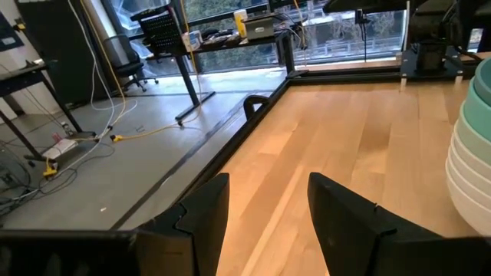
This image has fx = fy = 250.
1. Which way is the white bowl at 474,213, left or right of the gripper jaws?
The white bowl at 474,213? right.
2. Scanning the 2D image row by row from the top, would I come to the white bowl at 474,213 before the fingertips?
No.
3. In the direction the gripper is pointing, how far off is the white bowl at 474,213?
Something like 0.105 metres.
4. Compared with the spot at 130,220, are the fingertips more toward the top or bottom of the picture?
The fingertips are nearer the top of the picture than the spot at 130,220.
